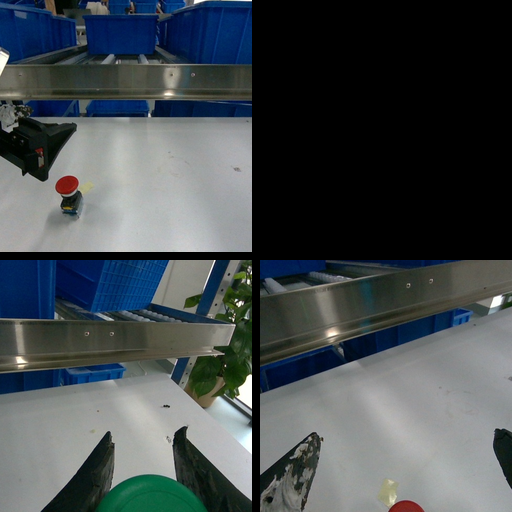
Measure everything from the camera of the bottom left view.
viewer distance to the surface at <181, 370>	33.8 inches
viewer distance to the round green cap seen at <150, 495>	2.6 inches
viewer distance to the surface at <178, 455>	3.4 inches
